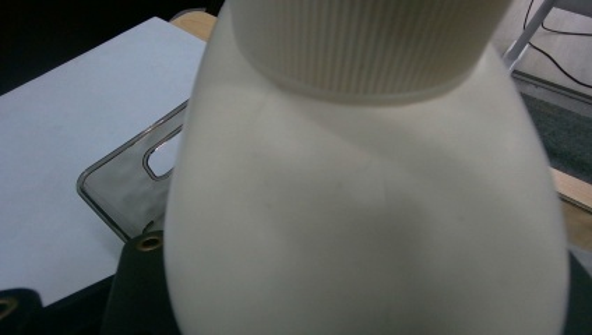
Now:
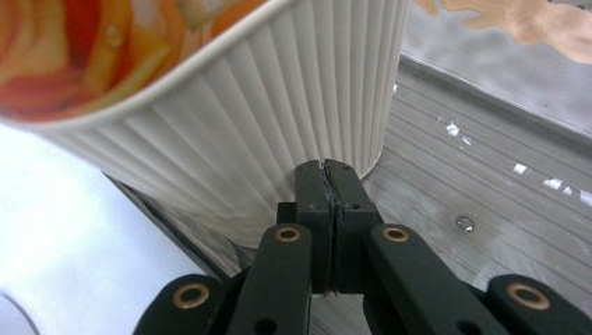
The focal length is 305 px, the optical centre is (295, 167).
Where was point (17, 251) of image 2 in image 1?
out of view
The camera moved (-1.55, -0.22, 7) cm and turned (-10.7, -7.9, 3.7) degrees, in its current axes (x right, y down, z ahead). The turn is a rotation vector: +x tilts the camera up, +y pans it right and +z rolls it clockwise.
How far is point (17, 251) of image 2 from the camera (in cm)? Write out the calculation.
In image 1: out of view, so can't triangulate
Depth by eye ≈ 17.5 cm
